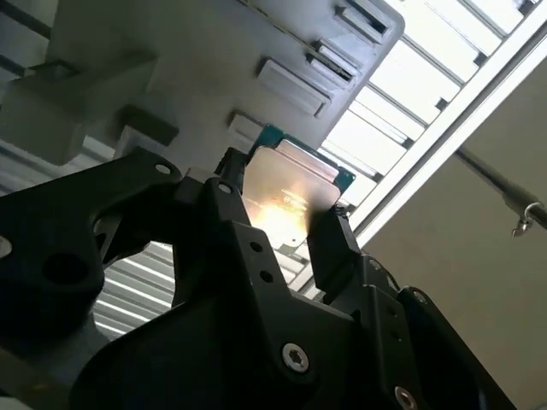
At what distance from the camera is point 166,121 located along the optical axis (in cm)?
27.9

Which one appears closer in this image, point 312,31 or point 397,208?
point 312,31

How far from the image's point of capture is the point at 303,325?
70mm

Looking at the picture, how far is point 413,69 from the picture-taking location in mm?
263

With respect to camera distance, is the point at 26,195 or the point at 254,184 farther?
the point at 254,184

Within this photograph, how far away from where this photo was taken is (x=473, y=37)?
0.825 ft

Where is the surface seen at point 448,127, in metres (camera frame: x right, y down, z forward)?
(0.151, -0.066, 0.289)

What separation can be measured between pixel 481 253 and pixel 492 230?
0.376 ft

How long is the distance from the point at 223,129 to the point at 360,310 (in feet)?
0.721

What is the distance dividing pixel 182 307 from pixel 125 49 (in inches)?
9.60

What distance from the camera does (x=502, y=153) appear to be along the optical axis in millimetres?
1162

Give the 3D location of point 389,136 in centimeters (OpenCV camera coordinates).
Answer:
(10.1, -5.9, 29.2)

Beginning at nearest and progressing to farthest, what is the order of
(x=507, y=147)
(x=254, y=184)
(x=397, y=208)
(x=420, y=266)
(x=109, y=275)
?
(x=254, y=184), (x=397, y=208), (x=109, y=275), (x=507, y=147), (x=420, y=266)

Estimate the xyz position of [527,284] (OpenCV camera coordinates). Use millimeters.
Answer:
(1101, 348, 1444)

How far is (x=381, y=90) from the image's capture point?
272 millimetres

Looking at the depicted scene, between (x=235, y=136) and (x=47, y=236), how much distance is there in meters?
0.218

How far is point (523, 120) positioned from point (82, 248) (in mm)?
1383

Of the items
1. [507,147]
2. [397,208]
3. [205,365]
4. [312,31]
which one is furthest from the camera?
[507,147]

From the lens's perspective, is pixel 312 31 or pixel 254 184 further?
pixel 312 31

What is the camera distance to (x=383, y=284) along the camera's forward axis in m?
0.112

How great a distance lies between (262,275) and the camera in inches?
3.12

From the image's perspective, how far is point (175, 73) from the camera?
0.259 metres

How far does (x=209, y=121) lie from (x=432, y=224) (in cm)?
121.9
